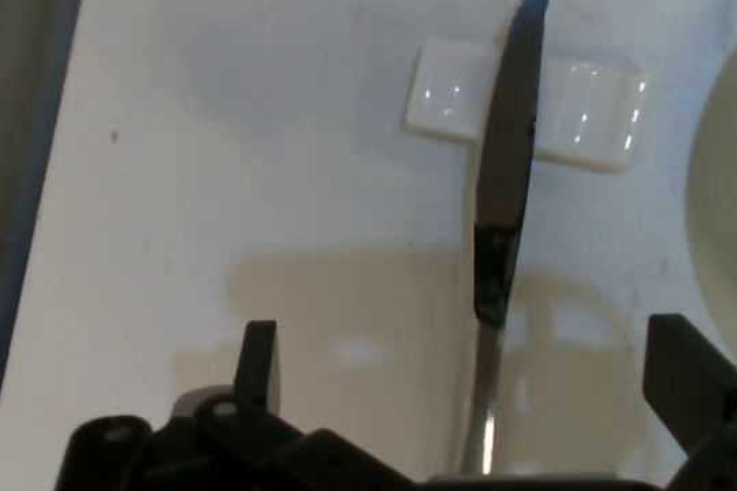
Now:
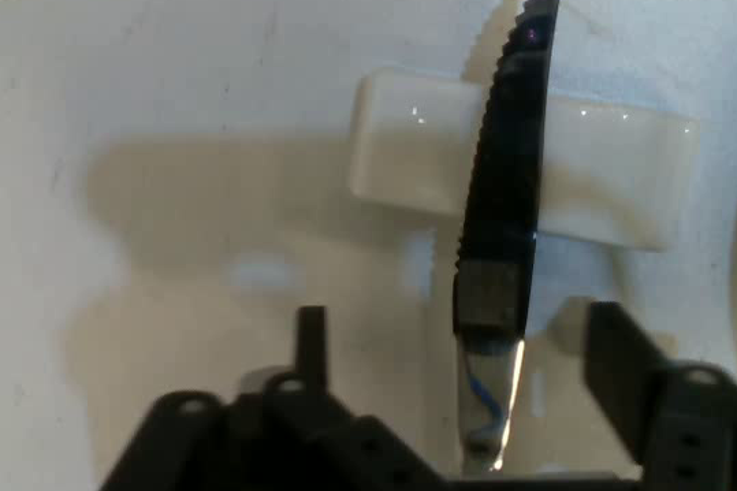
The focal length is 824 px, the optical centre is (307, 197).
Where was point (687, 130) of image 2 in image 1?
[643, 82]
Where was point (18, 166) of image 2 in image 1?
[182, 102]
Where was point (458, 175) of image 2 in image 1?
[481, 111]
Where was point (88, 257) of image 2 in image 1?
[223, 167]
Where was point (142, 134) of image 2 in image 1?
[266, 83]
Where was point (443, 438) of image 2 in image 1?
[464, 306]
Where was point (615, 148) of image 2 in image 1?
[593, 94]
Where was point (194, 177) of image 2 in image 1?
[299, 112]
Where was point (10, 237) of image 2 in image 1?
[172, 151]
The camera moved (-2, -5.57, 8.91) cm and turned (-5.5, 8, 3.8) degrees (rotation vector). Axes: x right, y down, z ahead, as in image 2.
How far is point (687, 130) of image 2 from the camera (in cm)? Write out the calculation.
In image 1: (643, 82)
Lens distortion: small
With the camera's turn undone = (643, 82) rotated by (5.5, -8, -3.8) degrees = (510, -11)
Disparity in x = 510 - 687 = -177 px
Pixels from centre = 510 - 307 = 203 px
Depth = (focal length · move right - pixels from centre · move ahead) / disparity = (824 · (-2) - 203 · 8.91) / (-177) = (-1648 - 1808.73) / (-177) = -3456.73 / (-177) = 19.5 cm
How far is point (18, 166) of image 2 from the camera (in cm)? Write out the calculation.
In image 1: (182, 102)
Lens distortion: small
With the camera's turn undone = (182, 102) rotated by (5.5, -8, -3.8) degrees = (49, 29)
Disparity in y = 29 - 166 = -137 px
Pixels from centre = 29 - 197 = -168 px
Depth = (focal length · move down - pixels from centre · move ahead) / disparity = (824 · (-5.57) - (-168) · 8.91) / (-137) = (-4589.68 - (-1496.88)) / (-137) = -3092.8 / (-137) = 22.6 cm
